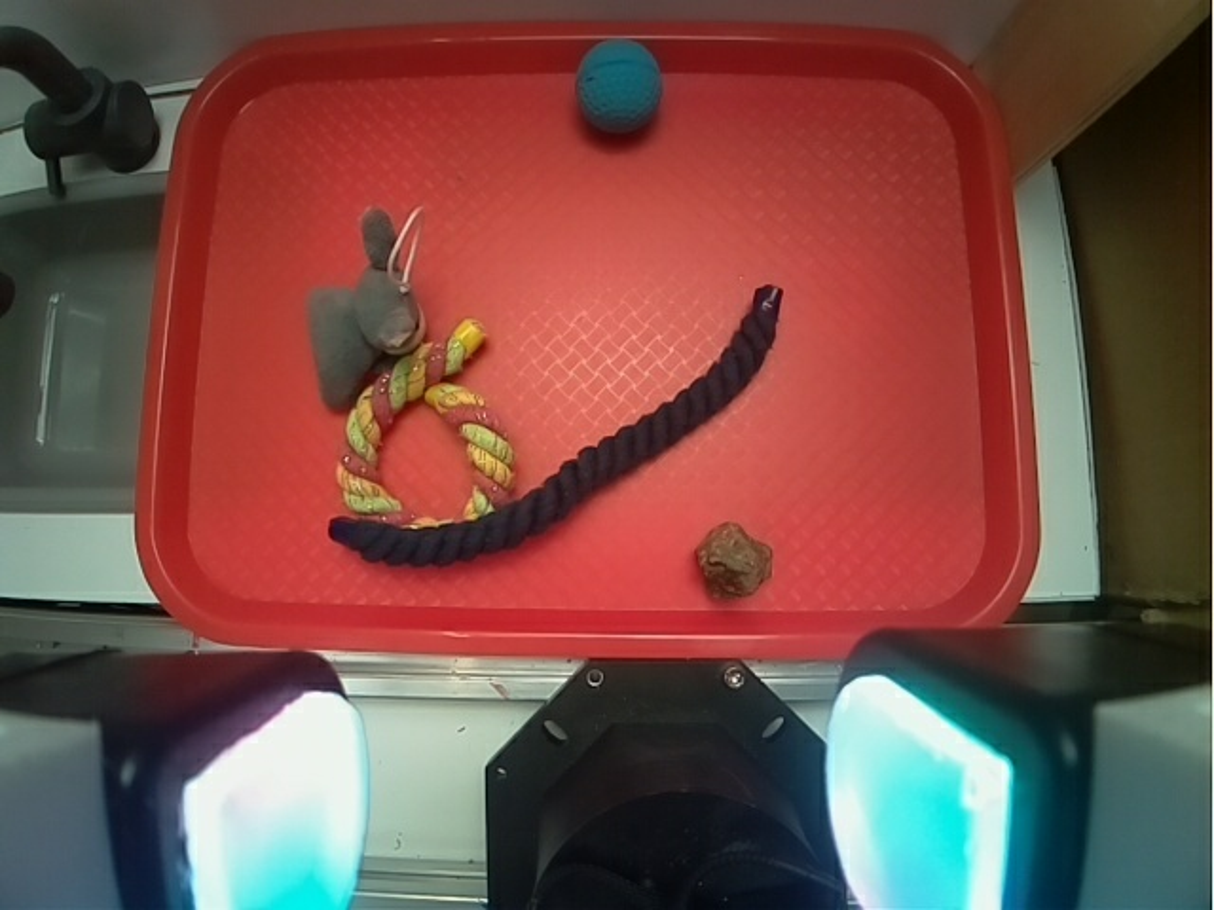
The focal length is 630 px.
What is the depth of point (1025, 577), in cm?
28.6
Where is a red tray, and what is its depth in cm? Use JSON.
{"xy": [987, 342], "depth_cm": 30.8}
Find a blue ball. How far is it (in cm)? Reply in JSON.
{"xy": [619, 86], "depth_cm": 30.6}
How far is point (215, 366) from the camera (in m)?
0.318
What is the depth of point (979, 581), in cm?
29.6
